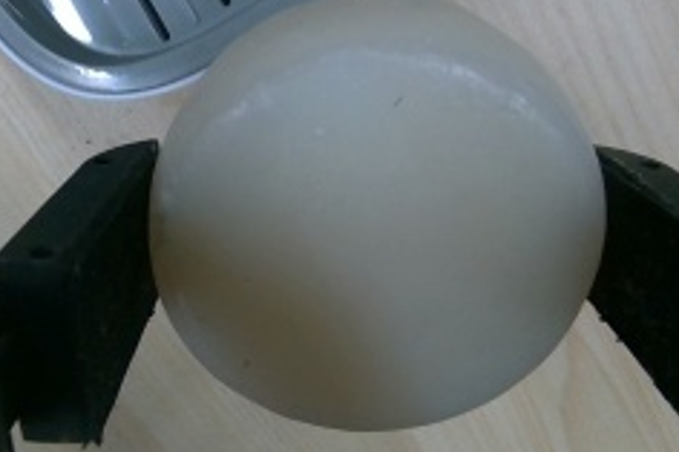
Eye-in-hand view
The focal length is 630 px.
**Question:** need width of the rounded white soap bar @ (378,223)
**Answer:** 5.9 cm.

